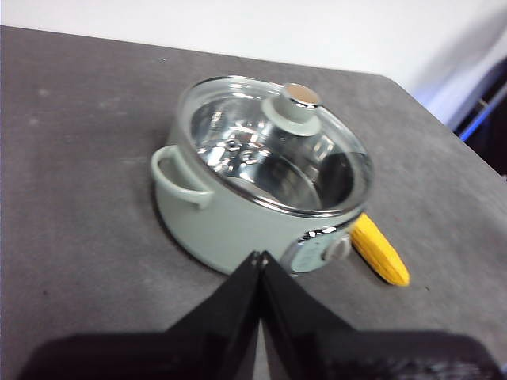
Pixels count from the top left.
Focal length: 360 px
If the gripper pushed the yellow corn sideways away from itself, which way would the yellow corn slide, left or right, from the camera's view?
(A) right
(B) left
A
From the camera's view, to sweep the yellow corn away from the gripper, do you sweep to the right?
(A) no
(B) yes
B
